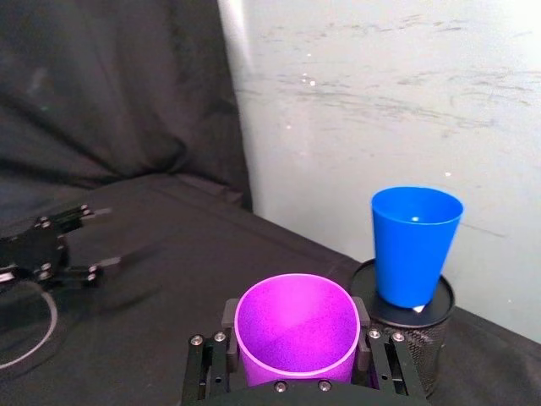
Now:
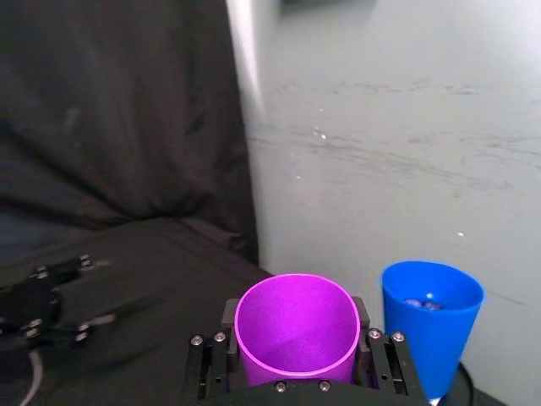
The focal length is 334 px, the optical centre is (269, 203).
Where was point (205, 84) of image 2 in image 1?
[189, 31]
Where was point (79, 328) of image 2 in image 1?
[89, 269]
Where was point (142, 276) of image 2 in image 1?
[141, 228]
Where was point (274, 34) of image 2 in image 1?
out of view
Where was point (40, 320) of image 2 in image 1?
[50, 264]
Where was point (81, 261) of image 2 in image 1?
[82, 210]
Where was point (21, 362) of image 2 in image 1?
[36, 308]
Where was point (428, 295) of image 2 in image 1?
[414, 219]
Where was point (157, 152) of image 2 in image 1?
[145, 106]
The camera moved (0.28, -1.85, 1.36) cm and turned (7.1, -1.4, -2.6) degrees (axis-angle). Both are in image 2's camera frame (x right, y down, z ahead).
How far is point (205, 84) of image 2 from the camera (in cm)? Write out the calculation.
Match in image 1: (189, 31)
Lens distortion: small
Corrected for the turn = (189, 31) rotated by (-7.1, 1.4, 2.6) degrees = (208, 78)
Shift in y = 78 − 84 = -6 px, too small to triangulate
Depth ≈ 73.7 cm
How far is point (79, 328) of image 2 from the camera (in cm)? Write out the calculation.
Match in image 1: (89, 269)
Lens distortion: small
Corrected for the turn = (89, 269) rotated by (-7.1, 1.4, 2.6) degrees = (90, 304)
Shift in y = 304 − 328 = -24 px
Pixels from centre = 304 − 203 = 101 px
Depth = (focal length × move down − pixels from centre × move ahead) / shift = (334 × (-1.85) − 101 × 1.36) / (-24) = (-617.9 − 137.36) / (-24) = -755.26 / (-24) = 31.5 cm
